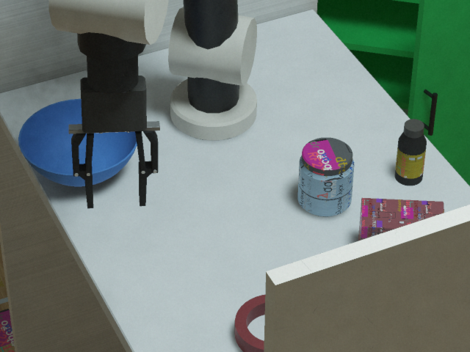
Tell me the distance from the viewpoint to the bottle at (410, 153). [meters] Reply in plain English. Measured from the camera, the bottle at (410, 153) is 2.26 m away.
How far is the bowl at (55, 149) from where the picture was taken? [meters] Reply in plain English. The estimated depth of the bowl at (55, 149) from the camera is 2.35 m.
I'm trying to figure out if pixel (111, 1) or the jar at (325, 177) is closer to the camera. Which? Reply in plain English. Of the jar at (325, 177) and pixel (111, 1), the one nearer the lens is pixel (111, 1).
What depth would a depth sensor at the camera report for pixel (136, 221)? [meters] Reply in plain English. From the viewpoint of this photo, pixel (136, 221) is 2.23 m away.
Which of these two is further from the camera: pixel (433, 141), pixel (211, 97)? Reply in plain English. Between pixel (433, 141) and pixel (211, 97), the greater distance from the camera belongs to pixel (433, 141).
